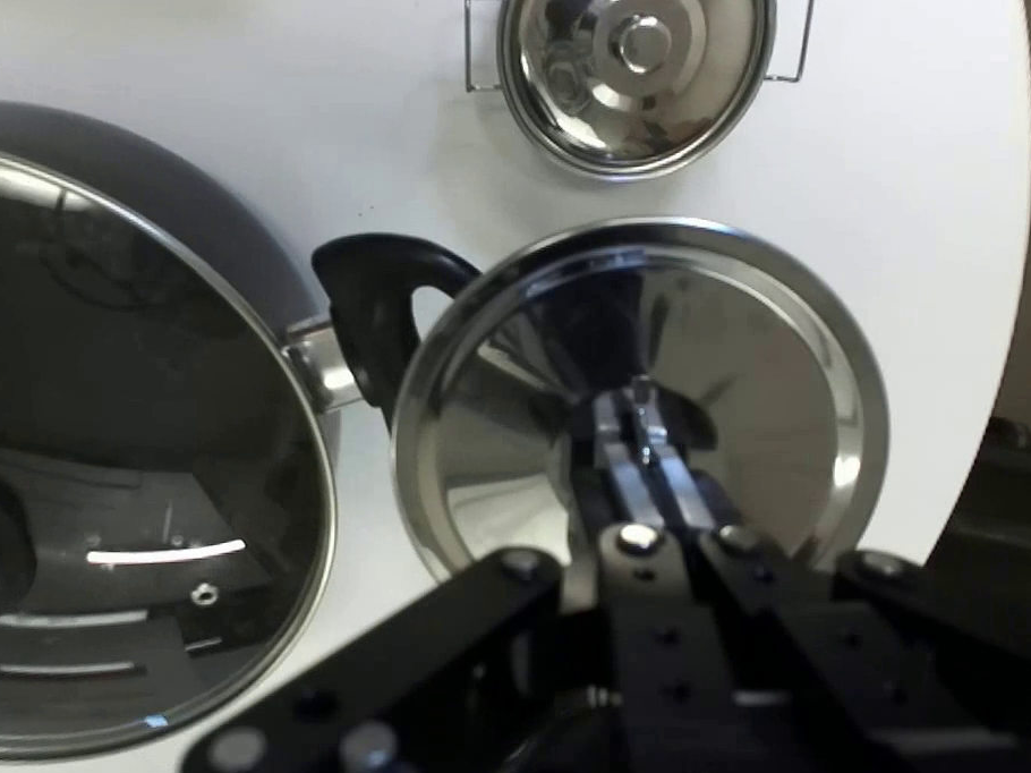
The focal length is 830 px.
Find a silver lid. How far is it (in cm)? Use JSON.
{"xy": [631, 75], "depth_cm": 29.9}
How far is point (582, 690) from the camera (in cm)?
12.7
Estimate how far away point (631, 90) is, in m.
0.30
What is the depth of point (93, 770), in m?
0.50
